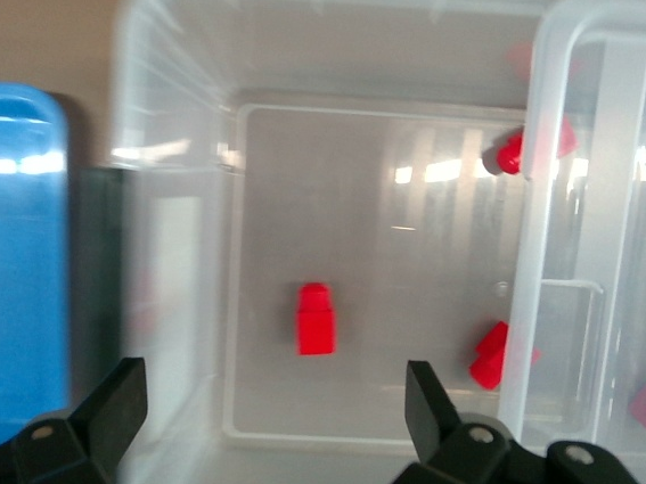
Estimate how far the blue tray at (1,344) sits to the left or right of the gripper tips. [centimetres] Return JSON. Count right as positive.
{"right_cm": -27.2}
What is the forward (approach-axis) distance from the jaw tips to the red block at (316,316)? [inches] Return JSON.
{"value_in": 8.0}
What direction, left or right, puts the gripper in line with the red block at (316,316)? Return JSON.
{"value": "right"}
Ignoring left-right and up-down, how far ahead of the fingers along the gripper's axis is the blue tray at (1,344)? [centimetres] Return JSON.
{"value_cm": 23.8}
